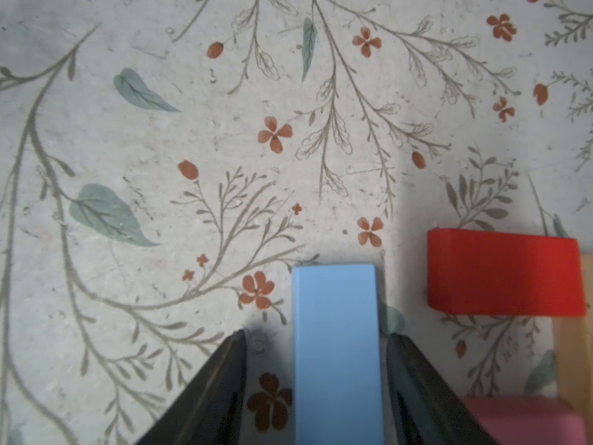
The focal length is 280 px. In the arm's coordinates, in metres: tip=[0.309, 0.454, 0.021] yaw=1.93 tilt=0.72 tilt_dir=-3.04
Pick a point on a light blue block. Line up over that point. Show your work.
Light blue block: pixel (336, 378)
Where the gripper would land: (322, 350)
Gap right in the image ≈ 0.002 m
Gap up in the image ≈ -0.005 m
Image right, in the arm's axes = (cos(yaw), sin(yaw)) = (cos(1.93), sin(1.93)) = (-0.352, 0.936)
Image up, in the arm's axes = (-sin(yaw), cos(yaw)) = (-0.936, -0.352)
Move = gap right × image right + gap up × image up = 0.002 × (-0.352, 0.936) + (-0.005) × (-0.936, -0.352) = (0.004, 0.004) m
Target = tip + move = (0.309, 0.454) + (0.004, 0.004) = (0.313, 0.458) m
Distance to move = √(0.004² + 0.004²) = 0.006 m
Already lined up (within 0.02 m)? 0.006 < 0.02, so yes
